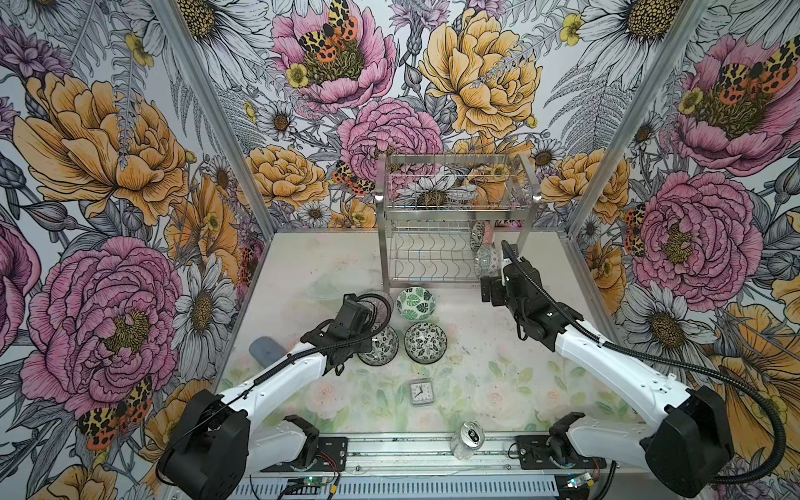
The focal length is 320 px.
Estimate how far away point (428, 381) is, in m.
0.85
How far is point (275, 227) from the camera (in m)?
1.25
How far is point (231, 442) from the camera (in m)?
0.40
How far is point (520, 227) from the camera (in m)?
1.29
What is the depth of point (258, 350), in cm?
89.4
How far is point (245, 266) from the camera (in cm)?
108.4
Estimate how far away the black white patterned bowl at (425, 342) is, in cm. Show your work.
Actual size ≈ 12.1 cm
Opposite edges: (403, 342), (447, 342)
Size in the image = 447 - 403 = 44 px
Depth = focal length × actual size / size in the image = 320 × 12.1 / 44 = 88.0 cm
